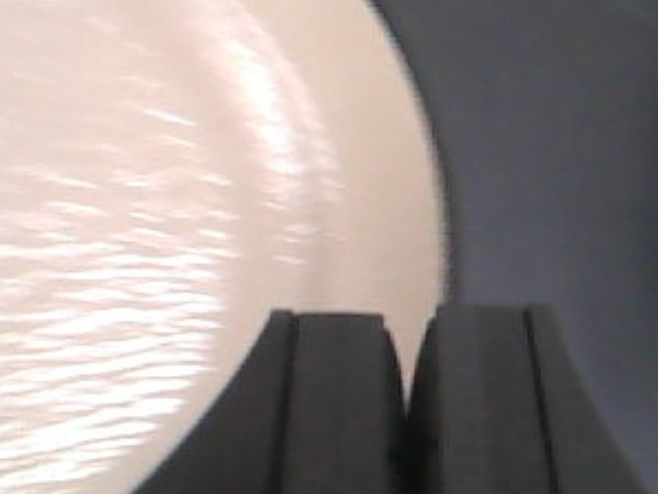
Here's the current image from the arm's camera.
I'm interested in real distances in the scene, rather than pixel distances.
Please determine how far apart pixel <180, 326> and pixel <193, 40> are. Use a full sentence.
Measured point to point, pixel <180, 326> and pixel <193, 40> are 0.071 m apart.
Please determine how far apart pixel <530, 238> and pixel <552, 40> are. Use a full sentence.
Measured point to point, pixel <530, 238> and pixel <552, 40> are 0.077 m apart.
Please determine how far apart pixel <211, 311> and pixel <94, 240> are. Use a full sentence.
Measured point to point, pixel <211, 311> and pixel <94, 240> are 0.032 m apart.
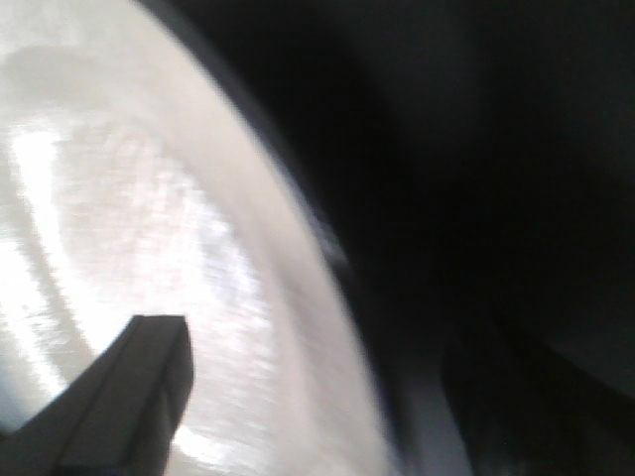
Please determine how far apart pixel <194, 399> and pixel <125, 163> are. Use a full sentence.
Measured point to point, pixel <194, 399> and pixel <125, 163> are 0.089 m apart.
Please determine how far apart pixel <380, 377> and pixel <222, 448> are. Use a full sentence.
Measured point to point, pixel <380, 377> and pixel <222, 448> are 0.073 m apart.
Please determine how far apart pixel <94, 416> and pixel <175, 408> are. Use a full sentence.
Measured point to point, pixel <94, 416> and pixel <175, 408> are 0.022 m apart.
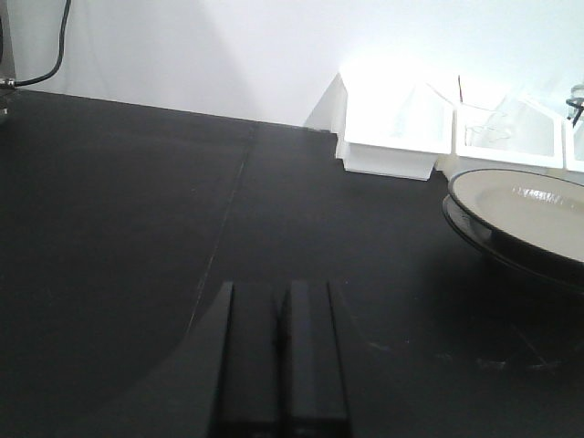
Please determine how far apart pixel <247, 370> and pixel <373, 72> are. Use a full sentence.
Measured point to point, pixel <247, 370> and pixel <373, 72> are 0.805 m apart.
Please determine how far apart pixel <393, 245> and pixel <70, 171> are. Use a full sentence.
Measured point to point, pixel <393, 245> and pixel <70, 171> are 0.407 m apart.
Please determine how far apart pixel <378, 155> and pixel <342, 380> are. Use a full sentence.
Measured point to point, pixel <378, 155> and pixel <342, 380> are 0.606 m apart.
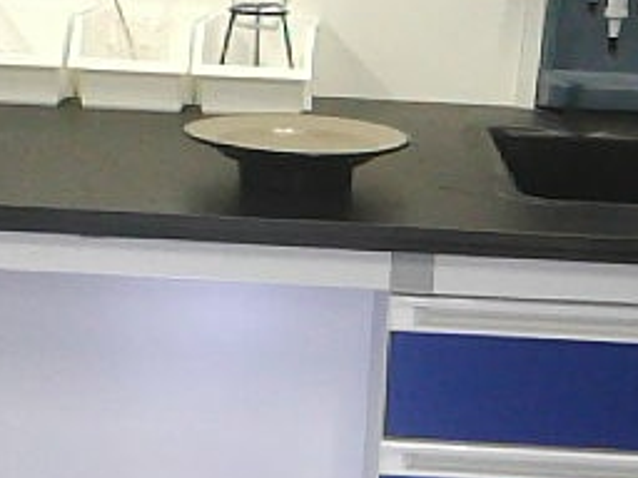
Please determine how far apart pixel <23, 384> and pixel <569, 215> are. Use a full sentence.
Measured point to point, pixel <23, 384> and pixel <569, 215> are 0.746 m apart.
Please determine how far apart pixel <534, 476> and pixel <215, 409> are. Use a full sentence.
Measured point to point, pixel <534, 476> and pixel <215, 409> are 0.508 m apart.
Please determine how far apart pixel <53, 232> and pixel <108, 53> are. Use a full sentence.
Measured point to point, pixel <53, 232> and pixel <108, 53> are 0.639 m apart.
